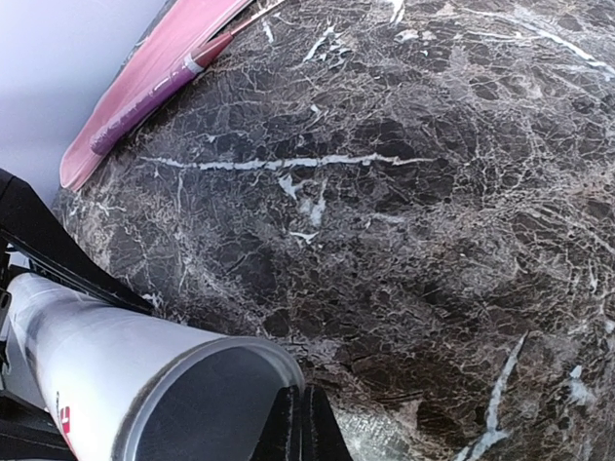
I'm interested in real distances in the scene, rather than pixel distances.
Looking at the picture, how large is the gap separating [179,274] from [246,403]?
153 mm

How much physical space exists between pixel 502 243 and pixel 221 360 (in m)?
0.126

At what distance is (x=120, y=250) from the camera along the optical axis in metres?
0.282

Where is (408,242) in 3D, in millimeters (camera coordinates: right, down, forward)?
(49, 6, 157)

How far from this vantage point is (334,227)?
0.587ft

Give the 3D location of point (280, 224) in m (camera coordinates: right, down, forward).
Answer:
(-0.016, -0.003, 0.198)

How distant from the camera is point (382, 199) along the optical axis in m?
0.170

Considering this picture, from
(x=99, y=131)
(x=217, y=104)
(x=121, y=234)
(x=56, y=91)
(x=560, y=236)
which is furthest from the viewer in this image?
(x=56, y=91)

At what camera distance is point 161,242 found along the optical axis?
0.251 meters

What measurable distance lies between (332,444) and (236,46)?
1.061 feet

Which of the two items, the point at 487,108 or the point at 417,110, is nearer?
the point at 487,108

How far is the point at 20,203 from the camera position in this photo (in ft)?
0.305

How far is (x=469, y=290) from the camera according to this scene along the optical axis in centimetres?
13.7

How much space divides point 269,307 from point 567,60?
226 mm

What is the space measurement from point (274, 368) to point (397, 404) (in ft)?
0.253

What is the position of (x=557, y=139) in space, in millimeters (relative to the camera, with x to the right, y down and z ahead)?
(124, -45, 130)

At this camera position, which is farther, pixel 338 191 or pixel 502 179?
pixel 338 191

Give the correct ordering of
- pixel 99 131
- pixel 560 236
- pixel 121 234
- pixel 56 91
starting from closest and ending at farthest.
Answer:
pixel 560 236 < pixel 121 234 < pixel 99 131 < pixel 56 91

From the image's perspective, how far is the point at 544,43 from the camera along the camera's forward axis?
142 millimetres

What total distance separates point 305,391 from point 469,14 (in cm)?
23.4

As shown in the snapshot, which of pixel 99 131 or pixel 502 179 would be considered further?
pixel 99 131

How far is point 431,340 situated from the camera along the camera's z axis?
5.45 inches

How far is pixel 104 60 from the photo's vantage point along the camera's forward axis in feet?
1.514
